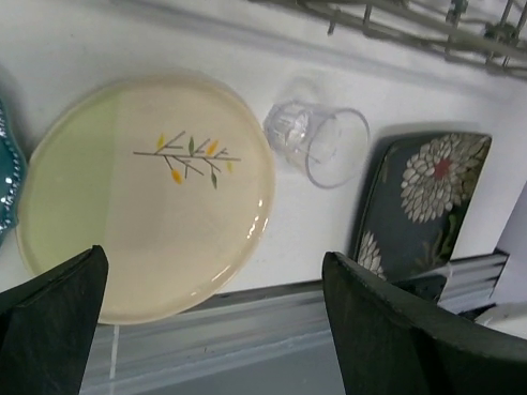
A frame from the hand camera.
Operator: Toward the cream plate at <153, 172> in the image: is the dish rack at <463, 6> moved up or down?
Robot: down
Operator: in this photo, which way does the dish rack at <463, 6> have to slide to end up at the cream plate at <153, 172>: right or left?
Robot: left
